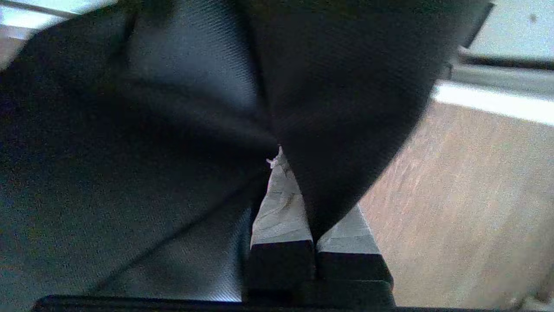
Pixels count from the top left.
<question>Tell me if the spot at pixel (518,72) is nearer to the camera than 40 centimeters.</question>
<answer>No</answer>
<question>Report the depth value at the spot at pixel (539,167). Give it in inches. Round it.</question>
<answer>50 inches</answer>
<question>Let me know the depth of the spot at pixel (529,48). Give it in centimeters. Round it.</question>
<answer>52 centimeters</answer>
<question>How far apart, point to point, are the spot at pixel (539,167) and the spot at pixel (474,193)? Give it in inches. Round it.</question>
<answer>19 inches</answer>
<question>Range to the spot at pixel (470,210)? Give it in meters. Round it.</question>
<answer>1.11 meters</answer>
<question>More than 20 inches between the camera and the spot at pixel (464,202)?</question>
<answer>Yes</answer>
